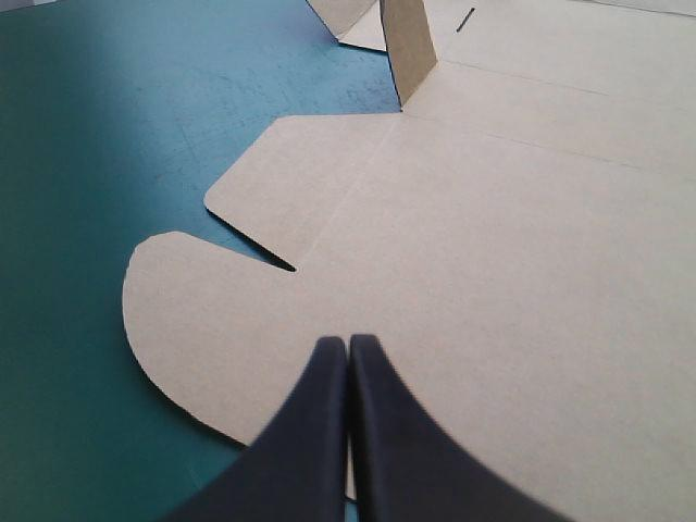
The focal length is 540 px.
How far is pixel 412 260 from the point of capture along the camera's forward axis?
1.077ft

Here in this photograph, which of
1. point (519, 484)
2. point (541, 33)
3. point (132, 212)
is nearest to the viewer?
point (519, 484)

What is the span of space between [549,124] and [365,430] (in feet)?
1.271

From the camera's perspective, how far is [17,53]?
0.533 m

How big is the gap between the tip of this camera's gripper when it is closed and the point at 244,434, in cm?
16.0

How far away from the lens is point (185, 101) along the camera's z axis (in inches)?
18.15

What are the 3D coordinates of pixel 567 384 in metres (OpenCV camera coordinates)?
(0.111, 0.075, 0.269)

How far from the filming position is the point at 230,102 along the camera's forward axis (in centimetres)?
45.7

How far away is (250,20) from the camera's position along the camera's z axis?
0.562 metres

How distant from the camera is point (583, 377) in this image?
10.69 inches

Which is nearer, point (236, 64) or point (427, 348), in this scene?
point (427, 348)

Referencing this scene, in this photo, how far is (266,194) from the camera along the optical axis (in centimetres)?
37.6

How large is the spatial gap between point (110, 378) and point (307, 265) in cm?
12.3

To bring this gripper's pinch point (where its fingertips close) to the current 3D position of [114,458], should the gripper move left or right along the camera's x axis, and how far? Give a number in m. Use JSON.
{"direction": "left", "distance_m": 0.109}

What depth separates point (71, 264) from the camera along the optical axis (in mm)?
339

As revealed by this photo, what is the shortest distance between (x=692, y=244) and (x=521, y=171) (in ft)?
0.368

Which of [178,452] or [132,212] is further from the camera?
[132,212]

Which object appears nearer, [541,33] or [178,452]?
[178,452]

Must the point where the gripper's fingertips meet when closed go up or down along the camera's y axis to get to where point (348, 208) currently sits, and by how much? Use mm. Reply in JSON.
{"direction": "up", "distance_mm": 49}

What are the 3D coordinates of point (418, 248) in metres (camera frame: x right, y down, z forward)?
(0.047, 0.009, 0.335)

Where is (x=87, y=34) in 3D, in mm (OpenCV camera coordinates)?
(-261, -204, 554)

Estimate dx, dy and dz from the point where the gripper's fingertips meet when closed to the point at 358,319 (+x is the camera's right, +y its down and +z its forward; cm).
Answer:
(0.7, 1.6, 18.0)

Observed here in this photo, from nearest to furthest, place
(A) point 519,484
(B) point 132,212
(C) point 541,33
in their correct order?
(A) point 519,484, (B) point 132,212, (C) point 541,33

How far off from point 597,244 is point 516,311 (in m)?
0.078

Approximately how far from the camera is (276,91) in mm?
466

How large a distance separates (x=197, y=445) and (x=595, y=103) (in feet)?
1.257

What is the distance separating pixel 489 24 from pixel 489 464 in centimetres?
43.1
